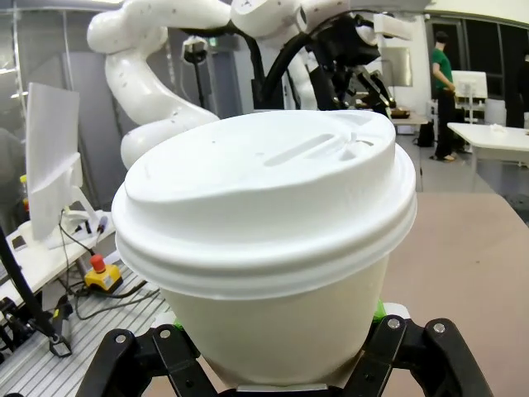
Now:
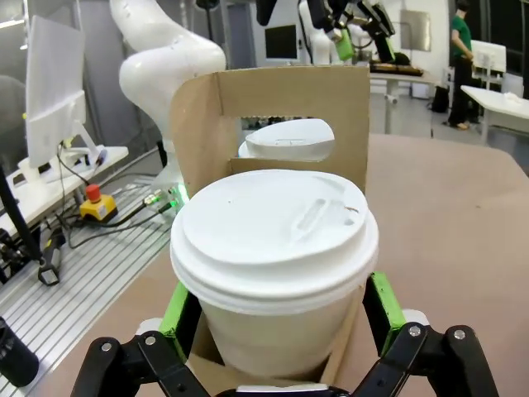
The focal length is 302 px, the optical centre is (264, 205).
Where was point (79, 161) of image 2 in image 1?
[80, 228]
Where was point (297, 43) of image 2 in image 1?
[284, 93]
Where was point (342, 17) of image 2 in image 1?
[346, 97]
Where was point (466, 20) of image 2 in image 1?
[445, 51]
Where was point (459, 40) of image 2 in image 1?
[440, 73]
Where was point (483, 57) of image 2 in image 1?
[465, 86]
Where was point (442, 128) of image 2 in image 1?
[430, 163]
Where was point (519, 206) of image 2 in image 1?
[515, 253]
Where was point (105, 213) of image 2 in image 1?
[111, 283]
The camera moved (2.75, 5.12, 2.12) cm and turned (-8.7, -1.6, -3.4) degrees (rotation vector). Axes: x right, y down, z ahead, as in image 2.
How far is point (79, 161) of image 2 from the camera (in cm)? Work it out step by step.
In image 1: (80, 228)
Lens distortion: too large to triangulate
Depth ≈ 84.2 cm
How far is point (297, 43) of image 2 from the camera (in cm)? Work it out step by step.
In image 1: (284, 93)
Lens distortion: too large to triangulate
Depth ≈ 248.8 cm
